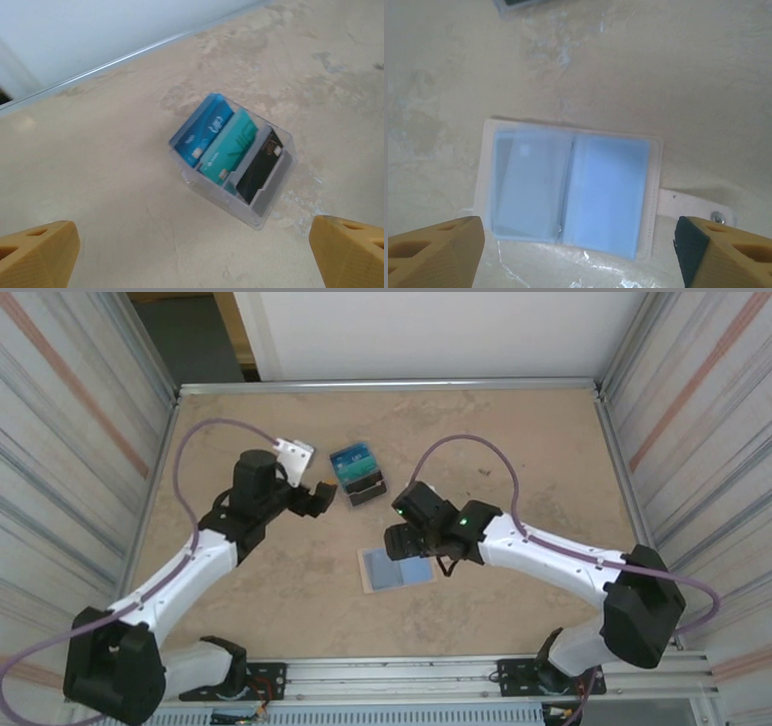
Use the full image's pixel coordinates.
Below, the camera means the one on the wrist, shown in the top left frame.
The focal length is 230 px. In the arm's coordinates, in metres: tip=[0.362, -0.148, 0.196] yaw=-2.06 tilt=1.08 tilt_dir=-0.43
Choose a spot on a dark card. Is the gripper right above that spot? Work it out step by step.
Dark card: pixel (258, 165)
Spot straight below the gripper: (211, 275)
Error right in the picture ≈ 0.058 m
Error up in the picture ≈ 0.100 m
Picture right, in the arm's axes = (cos(yaw), sin(yaw)) = (cos(-2.06), sin(-2.06)) = (-0.470, -0.883)
Picture up, in the arm's axes = (-sin(yaw), cos(yaw)) = (0.883, -0.470)
Move = error right × picture right + error up × picture up = 0.058 × (-0.470, -0.883) + 0.100 × (0.883, -0.470) = (0.061, -0.098) m
Goal = tip + move = (0.362, -0.148) + (0.061, -0.098) = (0.423, -0.246) m
Length of the move = √(0.061² + (-0.098)²) = 0.115 m
Lined up (within 0.02 m)? 0.115 ≥ 0.02, so no
